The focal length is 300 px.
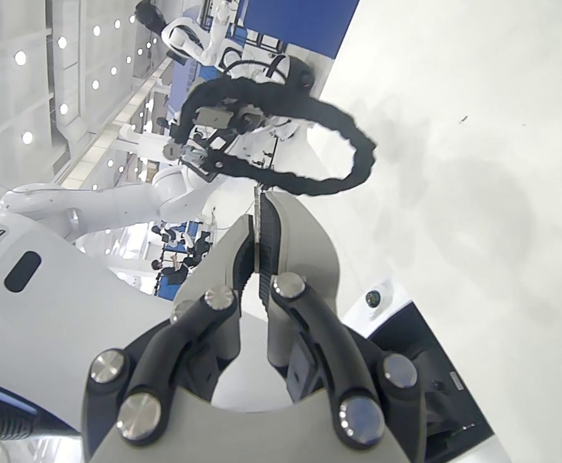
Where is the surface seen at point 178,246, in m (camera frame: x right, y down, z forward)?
(-1.571, 0.222, 4.621)

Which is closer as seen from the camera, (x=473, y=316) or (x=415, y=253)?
(x=473, y=316)

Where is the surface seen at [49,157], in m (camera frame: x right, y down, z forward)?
(-3.823, -1.227, 4.432)

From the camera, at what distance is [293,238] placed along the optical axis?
0.102 metres

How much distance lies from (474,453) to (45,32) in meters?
5.884

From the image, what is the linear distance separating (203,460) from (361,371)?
3.8cm

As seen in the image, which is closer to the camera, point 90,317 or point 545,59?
point 545,59

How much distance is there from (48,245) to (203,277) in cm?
44.7

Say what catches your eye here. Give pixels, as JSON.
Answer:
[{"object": "thin silver key", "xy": [257, 194]}]

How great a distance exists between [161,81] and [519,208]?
7022mm

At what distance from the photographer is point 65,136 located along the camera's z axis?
482.2 cm

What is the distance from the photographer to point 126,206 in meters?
0.634

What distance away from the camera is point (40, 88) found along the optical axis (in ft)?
12.790

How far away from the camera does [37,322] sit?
33.3 cm

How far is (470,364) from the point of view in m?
0.311

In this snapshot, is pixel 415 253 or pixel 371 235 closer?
pixel 415 253

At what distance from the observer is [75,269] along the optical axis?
1.393 ft

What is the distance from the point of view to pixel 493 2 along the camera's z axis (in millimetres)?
360
